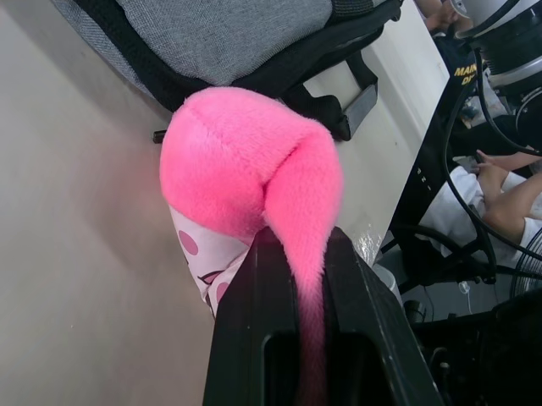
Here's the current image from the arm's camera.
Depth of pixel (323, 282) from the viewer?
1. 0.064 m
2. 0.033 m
1
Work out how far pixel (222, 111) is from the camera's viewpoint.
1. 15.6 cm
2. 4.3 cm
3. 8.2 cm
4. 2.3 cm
3
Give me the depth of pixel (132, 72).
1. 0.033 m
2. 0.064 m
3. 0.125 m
3
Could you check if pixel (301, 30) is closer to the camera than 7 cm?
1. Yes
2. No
2
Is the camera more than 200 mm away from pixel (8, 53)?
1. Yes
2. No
2
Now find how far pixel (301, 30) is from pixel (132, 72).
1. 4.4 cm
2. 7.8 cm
2
